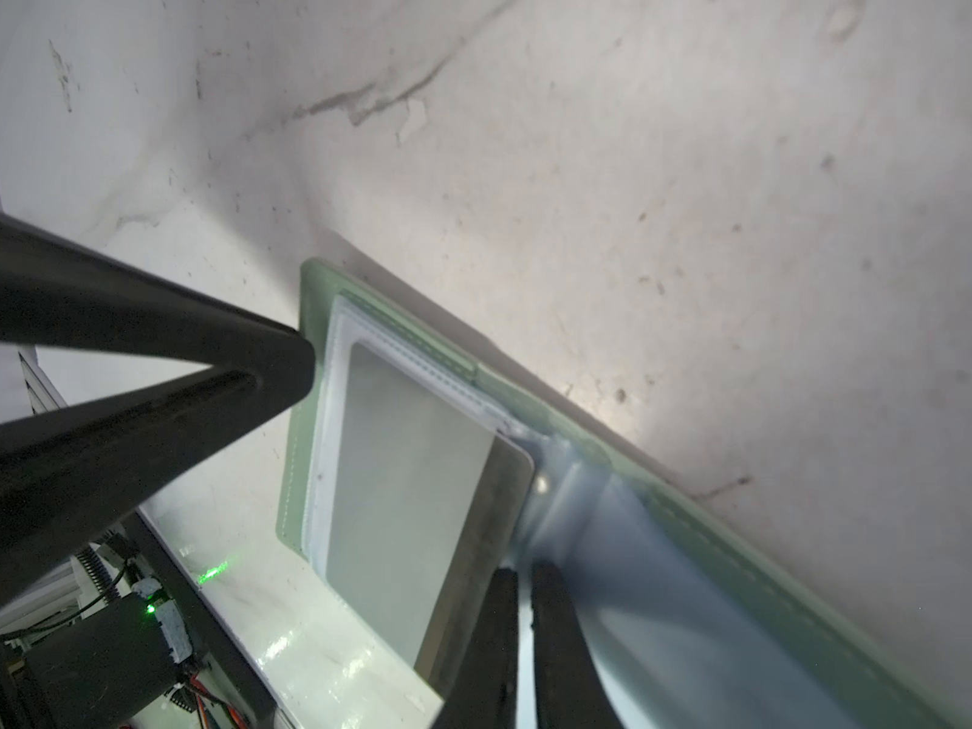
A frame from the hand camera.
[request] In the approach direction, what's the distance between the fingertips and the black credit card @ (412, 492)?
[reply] 2.5 centimetres
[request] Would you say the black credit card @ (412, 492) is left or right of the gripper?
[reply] left
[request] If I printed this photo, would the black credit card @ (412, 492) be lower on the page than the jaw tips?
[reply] no
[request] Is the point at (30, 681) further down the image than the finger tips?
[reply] yes
